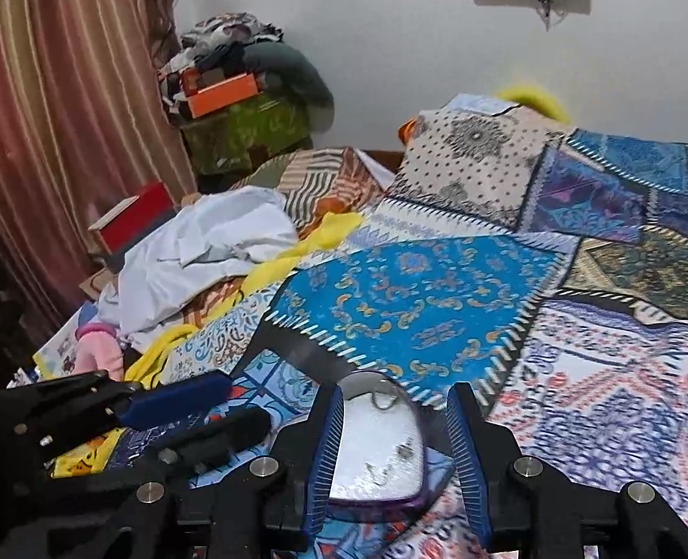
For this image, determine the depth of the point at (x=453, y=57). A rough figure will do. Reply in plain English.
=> From where the picture was taken, the point at (x=453, y=57) is about 123 cm away.
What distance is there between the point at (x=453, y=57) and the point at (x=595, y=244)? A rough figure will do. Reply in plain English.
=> Straight-line distance, the point at (x=453, y=57) to the point at (x=595, y=244): 118 cm.
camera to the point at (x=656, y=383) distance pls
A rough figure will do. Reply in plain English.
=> The estimated depth of the point at (x=656, y=383) from the camera is 18 cm.
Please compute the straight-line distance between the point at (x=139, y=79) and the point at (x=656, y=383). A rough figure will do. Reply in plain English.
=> The 3D distance between the point at (x=139, y=79) and the point at (x=656, y=383) comes to 201 cm.
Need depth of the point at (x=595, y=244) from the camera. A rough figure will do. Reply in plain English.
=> Measured from the camera, the point at (x=595, y=244) is 38 cm away.
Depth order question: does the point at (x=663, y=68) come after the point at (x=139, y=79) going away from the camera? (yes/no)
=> No.
